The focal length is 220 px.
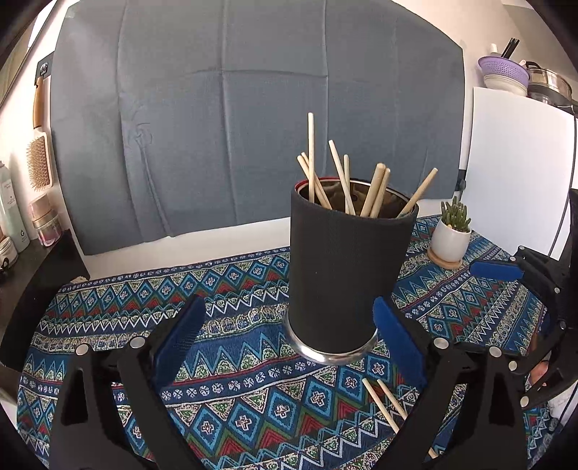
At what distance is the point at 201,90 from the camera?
30.6 centimetres

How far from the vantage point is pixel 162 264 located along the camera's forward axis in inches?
15.12

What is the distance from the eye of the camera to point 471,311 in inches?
9.56

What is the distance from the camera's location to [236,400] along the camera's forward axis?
6.55 inches

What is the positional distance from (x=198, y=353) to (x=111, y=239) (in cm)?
34.5

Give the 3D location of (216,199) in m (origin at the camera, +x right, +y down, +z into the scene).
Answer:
(-0.140, -0.072, 0.417)

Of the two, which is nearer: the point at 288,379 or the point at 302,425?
the point at 302,425

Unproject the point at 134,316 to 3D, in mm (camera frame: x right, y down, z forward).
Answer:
(-212, 111, 239)

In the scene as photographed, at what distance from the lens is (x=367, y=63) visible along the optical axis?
0.37m

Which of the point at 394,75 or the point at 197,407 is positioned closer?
the point at 197,407

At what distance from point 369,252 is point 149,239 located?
1.422 ft

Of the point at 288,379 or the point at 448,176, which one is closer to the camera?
the point at 288,379

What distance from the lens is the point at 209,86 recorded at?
0.31 metres

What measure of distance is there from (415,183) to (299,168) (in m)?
0.39

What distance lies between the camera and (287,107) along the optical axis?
37.3 centimetres

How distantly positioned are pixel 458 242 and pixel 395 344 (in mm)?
348

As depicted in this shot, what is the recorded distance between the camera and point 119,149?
30.0 cm
